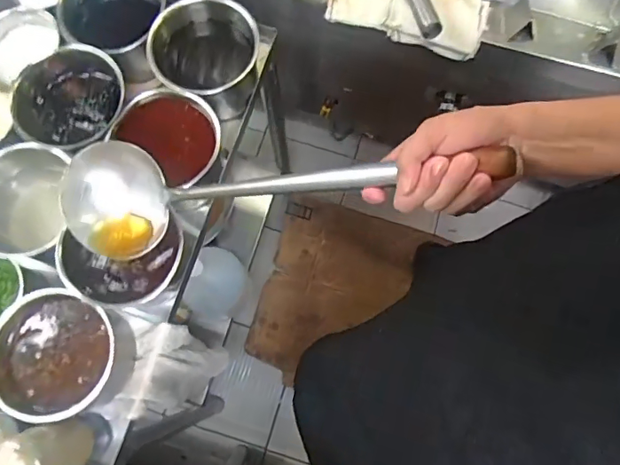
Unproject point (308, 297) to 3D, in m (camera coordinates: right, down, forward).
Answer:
(-0.006, 0.200, 1.529)

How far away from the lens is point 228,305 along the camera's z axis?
1145 millimetres

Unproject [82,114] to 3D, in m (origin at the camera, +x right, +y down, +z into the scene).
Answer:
(-0.336, -0.174, 0.732)

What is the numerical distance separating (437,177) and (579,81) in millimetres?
587

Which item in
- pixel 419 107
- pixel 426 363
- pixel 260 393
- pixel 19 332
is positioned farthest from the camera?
pixel 260 393

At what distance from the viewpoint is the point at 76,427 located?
0.613 m

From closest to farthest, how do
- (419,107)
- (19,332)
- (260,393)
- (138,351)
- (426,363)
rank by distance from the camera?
(19,332)
(138,351)
(426,363)
(419,107)
(260,393)

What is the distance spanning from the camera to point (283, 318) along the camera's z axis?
1.483 meters

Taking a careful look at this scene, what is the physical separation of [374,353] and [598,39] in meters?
0.626

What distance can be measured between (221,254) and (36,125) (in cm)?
48.6

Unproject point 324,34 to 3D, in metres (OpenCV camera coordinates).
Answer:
(0.027, -0.378, 0.956)

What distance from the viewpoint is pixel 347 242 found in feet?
5.259

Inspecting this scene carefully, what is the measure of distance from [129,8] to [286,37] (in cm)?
30.3

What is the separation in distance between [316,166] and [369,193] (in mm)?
1228

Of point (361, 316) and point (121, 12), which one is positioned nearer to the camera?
point (121, 12)

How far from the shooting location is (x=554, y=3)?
0.919 meters

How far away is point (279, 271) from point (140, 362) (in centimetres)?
85.0

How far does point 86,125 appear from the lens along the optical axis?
0.727 metres

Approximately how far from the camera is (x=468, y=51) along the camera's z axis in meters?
0.826

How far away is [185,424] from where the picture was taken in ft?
3.392

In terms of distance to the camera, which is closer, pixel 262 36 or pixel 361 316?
pixel 262 36

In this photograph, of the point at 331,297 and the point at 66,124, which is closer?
the point at 66,124

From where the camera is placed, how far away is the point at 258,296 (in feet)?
4.873
